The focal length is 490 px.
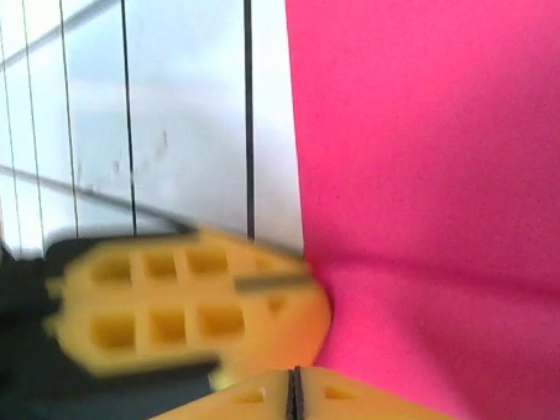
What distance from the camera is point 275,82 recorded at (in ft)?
0.47

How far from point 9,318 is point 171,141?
0.339 feet

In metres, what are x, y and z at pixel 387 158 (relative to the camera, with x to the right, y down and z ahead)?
(0.025, -0.012, 0.111)

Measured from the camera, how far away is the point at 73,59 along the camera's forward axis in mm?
289

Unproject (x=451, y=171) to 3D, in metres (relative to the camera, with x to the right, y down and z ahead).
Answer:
(0.035, -0.008, 0.099)

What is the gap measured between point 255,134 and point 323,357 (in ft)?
0.23

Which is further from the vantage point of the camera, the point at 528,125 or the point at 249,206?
the point at 249,206

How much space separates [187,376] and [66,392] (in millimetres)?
23

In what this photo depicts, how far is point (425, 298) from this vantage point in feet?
0.35

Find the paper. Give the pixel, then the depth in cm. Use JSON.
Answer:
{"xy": [482, 98], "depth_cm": 9.1}

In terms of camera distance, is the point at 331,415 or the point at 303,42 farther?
the point at 303,42

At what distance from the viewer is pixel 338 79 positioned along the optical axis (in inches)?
4.77

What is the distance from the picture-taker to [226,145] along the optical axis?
0.17 meters

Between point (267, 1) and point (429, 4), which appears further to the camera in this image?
point (267, 1)

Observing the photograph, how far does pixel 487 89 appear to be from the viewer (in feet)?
0.30

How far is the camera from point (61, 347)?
0.336ft

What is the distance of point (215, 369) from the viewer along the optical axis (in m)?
0.10

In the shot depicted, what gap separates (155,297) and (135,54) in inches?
5.52
